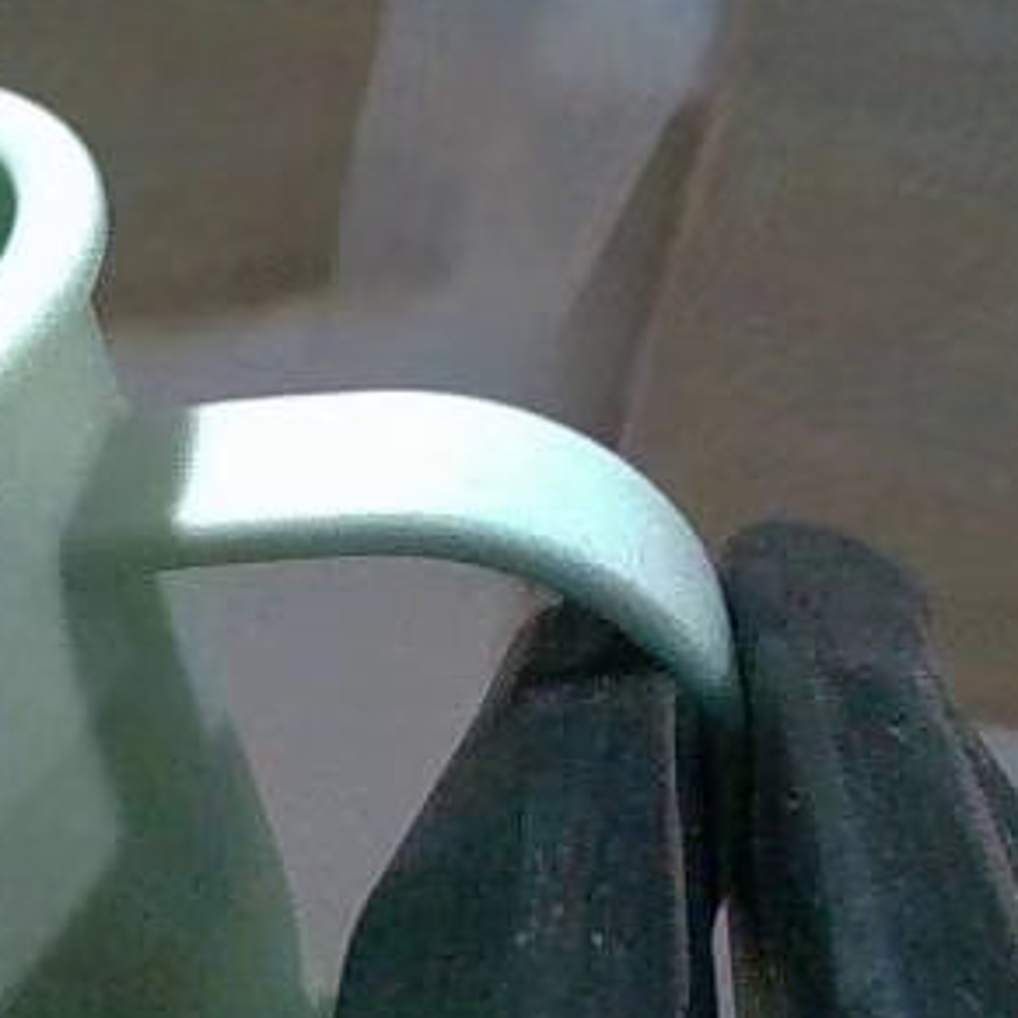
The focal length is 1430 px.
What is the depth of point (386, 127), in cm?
21.4
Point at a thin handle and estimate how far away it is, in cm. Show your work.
Location: (435, 477)
Edge pixels: (124, 430), (723, 600)
Size in the image = sqrt((723 - 124)^2 + (600 - 430)^2) = 623 px
Physical size ≈ 3.6 cm
Depth = focal length * physical size / size in the image = 1430 * 3.6 / 623 = 8.3 cm
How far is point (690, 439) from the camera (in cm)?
26.9
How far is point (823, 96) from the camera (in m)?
0.218
